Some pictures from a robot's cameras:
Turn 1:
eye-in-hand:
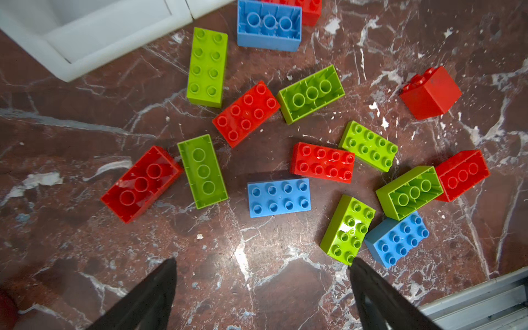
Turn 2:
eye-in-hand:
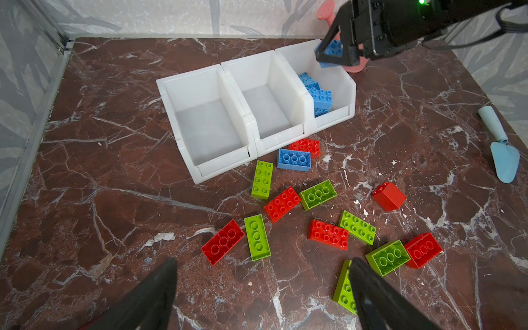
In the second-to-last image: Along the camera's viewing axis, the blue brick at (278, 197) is 188 millimeters out.
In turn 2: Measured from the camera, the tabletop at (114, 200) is 317 millimeters away.
